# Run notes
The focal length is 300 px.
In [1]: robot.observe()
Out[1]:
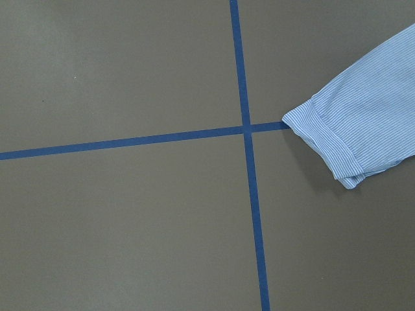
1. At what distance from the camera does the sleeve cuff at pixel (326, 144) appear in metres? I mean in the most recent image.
Roughly 0.345 metres.
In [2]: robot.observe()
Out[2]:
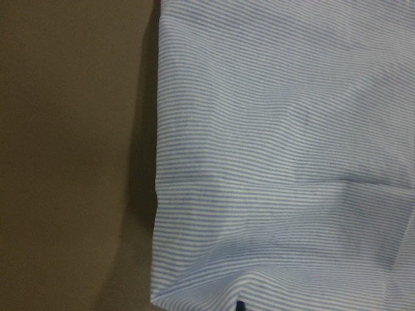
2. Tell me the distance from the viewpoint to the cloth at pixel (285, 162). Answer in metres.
Close to 0.206 metres.
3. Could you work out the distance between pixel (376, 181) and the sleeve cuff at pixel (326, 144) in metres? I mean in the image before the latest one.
~0.077 metres
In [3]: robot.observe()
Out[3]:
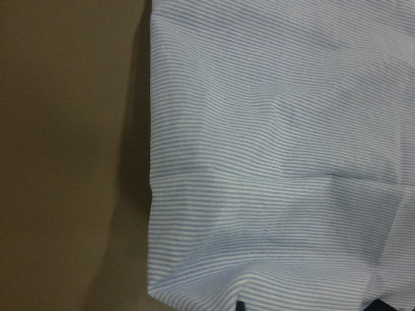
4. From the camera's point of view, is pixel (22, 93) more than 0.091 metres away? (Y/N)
Y
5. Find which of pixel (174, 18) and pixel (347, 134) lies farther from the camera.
That would be pixel (347, 134).
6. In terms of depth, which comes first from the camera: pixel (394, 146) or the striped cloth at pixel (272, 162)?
The closer one is the striped cloth at pixel (272, 162).
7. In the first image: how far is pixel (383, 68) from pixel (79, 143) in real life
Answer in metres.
Estimated: 0.389 metres.
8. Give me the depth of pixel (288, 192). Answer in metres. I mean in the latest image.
I'd say 0.215 metres.
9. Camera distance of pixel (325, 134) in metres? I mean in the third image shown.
That's 0.233 metres.
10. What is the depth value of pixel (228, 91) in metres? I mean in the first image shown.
Pixel (228, 91) sits about 0.378 metres away.
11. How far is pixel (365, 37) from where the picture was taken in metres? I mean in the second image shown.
Looks like 0.236 metres.
